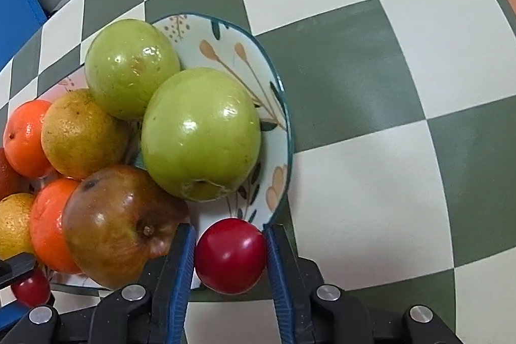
Query: Compute the depth of the dark red apple @ (230, 253) in camera coordinates.
Result: 107 millimetres
Query: What does the dark red apple @ (230, 253) measure across?
Result: 26 millimetres
